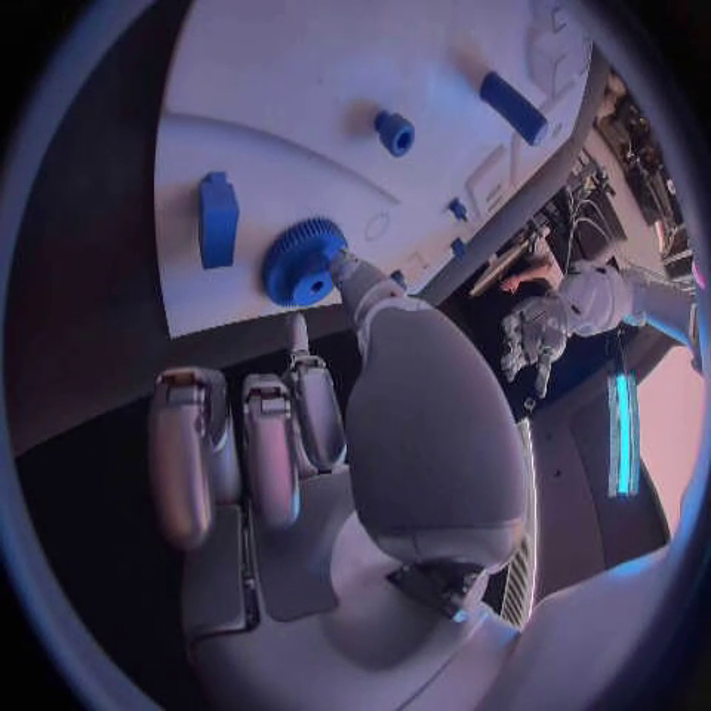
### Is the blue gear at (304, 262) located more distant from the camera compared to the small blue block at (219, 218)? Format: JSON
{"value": true}

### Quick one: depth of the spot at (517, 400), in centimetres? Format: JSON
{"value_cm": 208.1}

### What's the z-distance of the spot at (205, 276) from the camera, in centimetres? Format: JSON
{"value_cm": 9.1}

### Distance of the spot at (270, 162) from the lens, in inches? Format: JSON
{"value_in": 2.5}

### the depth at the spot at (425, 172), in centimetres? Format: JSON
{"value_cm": 11.6}

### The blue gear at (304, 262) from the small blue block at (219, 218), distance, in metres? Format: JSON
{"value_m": 0.064}

